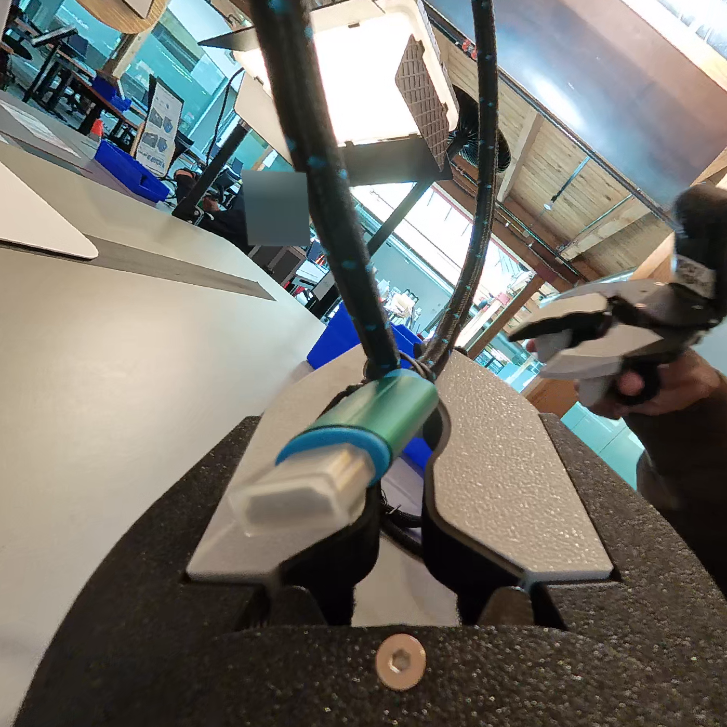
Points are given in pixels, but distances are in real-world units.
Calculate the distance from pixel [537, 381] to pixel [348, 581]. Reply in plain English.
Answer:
My estimate is 1942 mm.
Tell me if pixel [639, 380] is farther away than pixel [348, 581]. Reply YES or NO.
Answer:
YES
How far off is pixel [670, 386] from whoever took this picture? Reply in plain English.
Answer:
That's 326 mm.
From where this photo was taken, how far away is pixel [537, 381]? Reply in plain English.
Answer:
It's about 1841 mm away.
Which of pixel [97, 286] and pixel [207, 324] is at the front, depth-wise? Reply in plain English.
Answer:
Pixel [97, 286], it seems.
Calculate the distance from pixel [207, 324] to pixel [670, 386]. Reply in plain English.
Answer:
Straight line: 409 mm.
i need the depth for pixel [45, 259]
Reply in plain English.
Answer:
303 mm.
